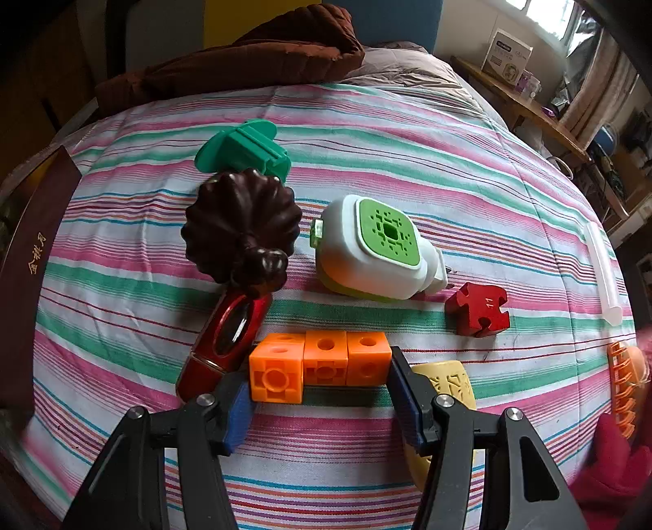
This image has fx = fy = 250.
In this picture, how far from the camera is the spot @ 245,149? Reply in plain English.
0.151 metres from the camera.
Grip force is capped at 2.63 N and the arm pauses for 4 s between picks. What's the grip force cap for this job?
2.63 N
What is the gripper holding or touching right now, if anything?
Orange connected blocks
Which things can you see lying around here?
Orange blocks, red block, white and green gadget, dark brown scalloped object, green plastic piece, shiny red object, yellow object, striped cloth
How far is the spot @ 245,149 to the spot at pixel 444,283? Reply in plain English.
Somewhere around 0.159 metres.
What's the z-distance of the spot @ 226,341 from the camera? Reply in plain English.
The depth is 0.108 metres.
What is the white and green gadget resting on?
The white and green gadget is on the striped cloth covering the bed.
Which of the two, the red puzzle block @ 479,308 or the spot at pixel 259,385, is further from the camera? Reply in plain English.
The red puzzle block @ 479,308, it's more distant.
